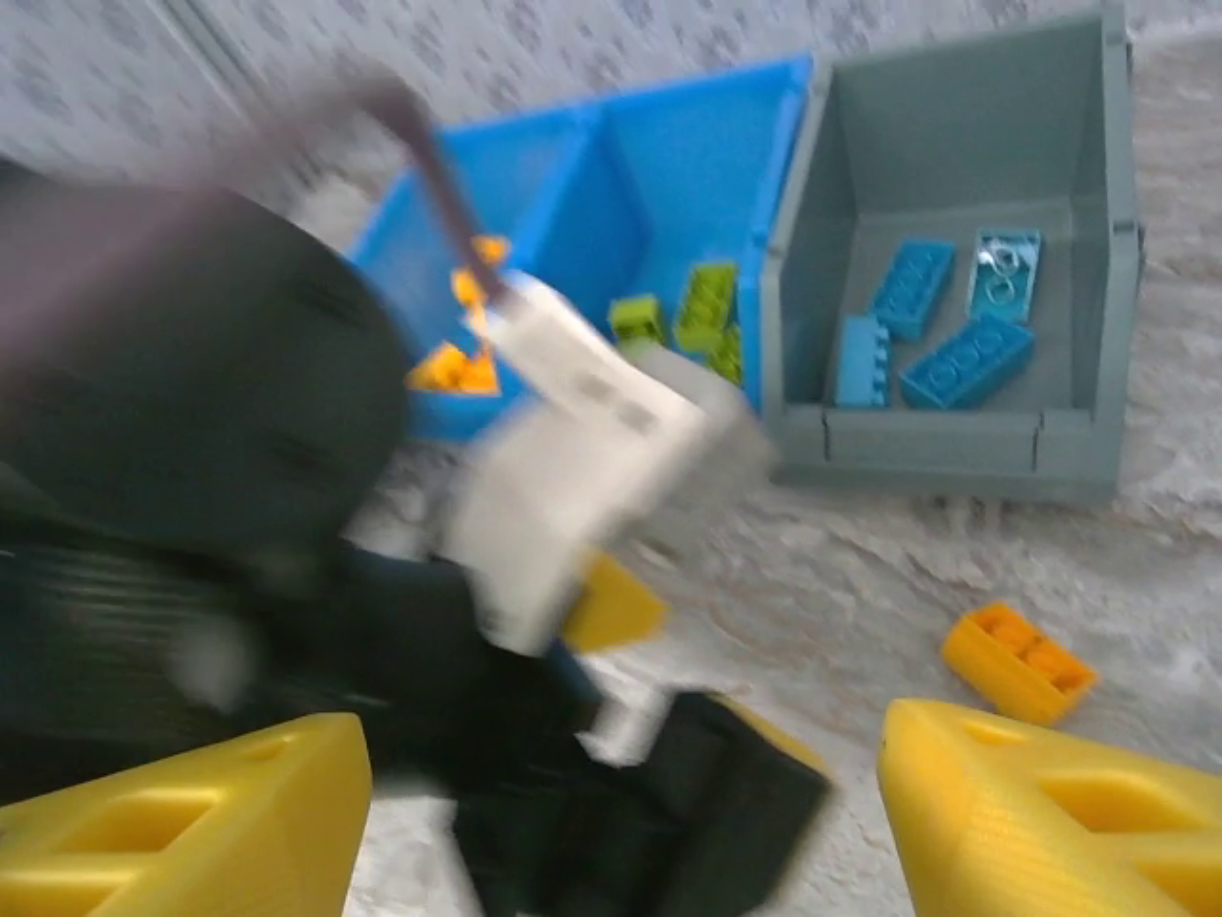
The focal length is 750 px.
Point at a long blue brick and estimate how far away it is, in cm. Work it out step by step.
Location: (863, 373)
Edge pixels: (839, 361), (889, 364)
Apparent span = √((889 − 839)² + (364 − 361)²) = 50 px
True span ≈ 2.8 cm
Distance from the camera = focal length × true span / apparent span = 750 × 2.8 / 50 = 42.0 cm
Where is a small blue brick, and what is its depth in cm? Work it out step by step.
Location: (974, 363)
Edge pixels: (949, 340), (989, 395)
Apparent span = √((989 − 949)² + (395 − 340)²) = 68 px
True span ≈ 3.7 cm
Distance from the camera = focal length × true span / apparent span = 750 × 3.7 / 68 = 40.8 cm
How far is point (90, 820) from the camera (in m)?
0.067
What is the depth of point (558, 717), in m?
0.164
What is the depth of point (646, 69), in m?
0.689
